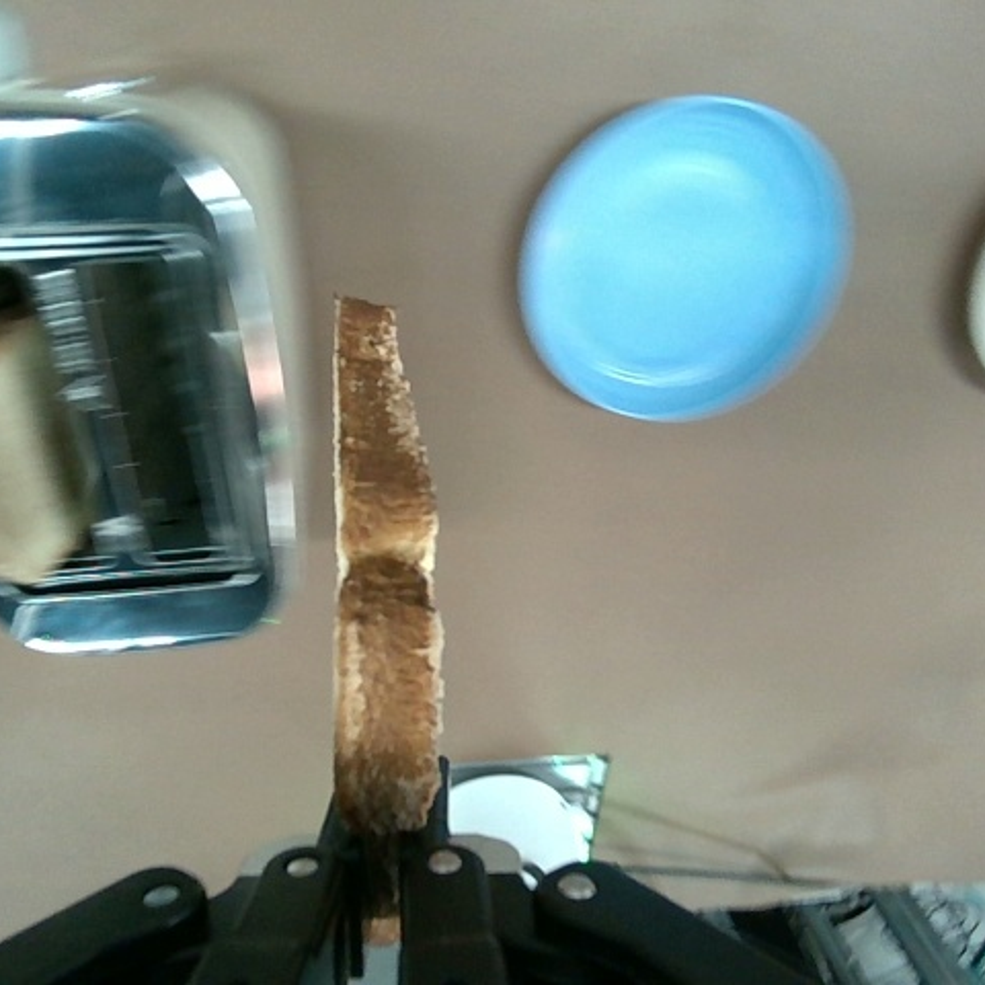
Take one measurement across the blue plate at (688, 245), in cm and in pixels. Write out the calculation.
Real size ≈ 19.7 cm
Edges: (645, 417), (725, 96)
Apparent size = √((725 - 645)² + (417 - 96)²) = 331 px
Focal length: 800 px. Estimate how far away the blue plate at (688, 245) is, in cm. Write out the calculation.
Distance from the camera = focal length × real size / apparent size = 800 × 19.7 / 331 = 47.6 cm
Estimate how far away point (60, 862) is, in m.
0.732
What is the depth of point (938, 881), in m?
0.917
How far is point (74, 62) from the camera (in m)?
0.417
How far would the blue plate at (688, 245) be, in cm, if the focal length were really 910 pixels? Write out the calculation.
Distance from the camera = focal length × real size / apparent size = 910 × 19.7 / 331 = 54.2 cm
